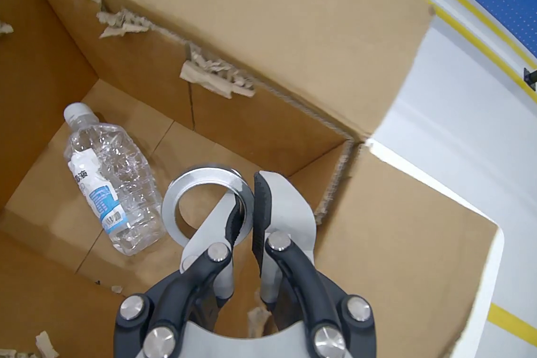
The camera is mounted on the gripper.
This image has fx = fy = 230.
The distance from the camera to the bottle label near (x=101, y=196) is 23cm.
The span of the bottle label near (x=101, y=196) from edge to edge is 3cm.
